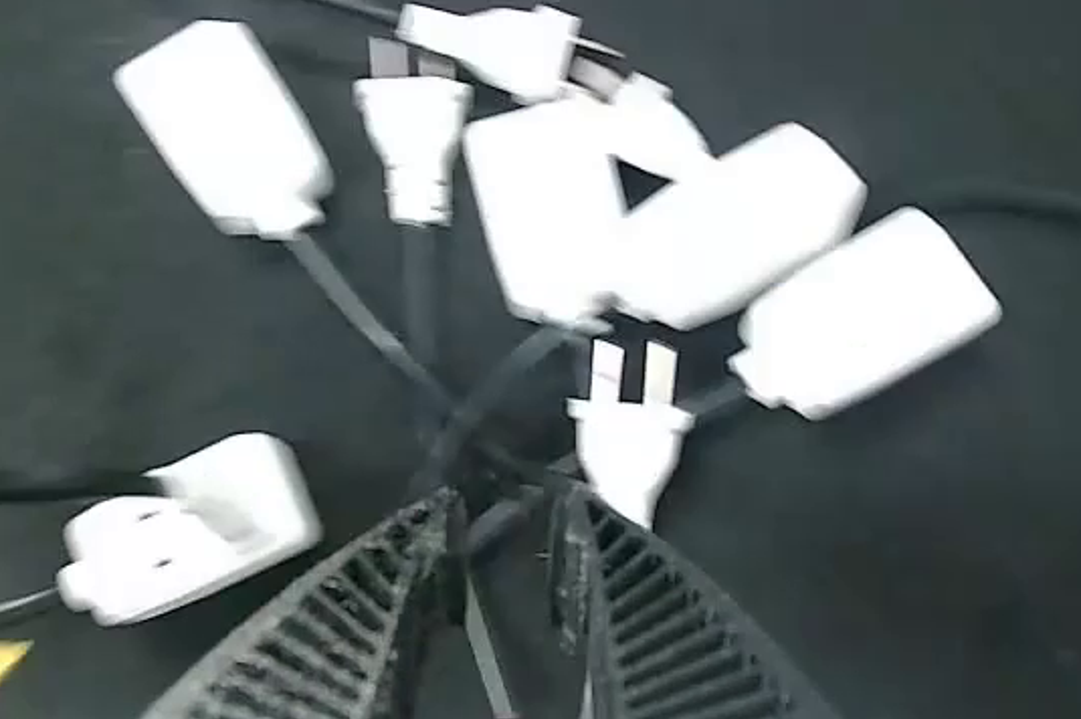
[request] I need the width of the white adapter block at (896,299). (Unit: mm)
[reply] 34 millimeters
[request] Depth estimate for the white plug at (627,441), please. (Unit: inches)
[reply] 8.4 inches
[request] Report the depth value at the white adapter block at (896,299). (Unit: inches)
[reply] 8.4 inches
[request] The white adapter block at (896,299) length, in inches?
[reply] 2.3 inches
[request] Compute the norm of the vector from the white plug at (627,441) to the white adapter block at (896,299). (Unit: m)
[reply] 0.071 meters
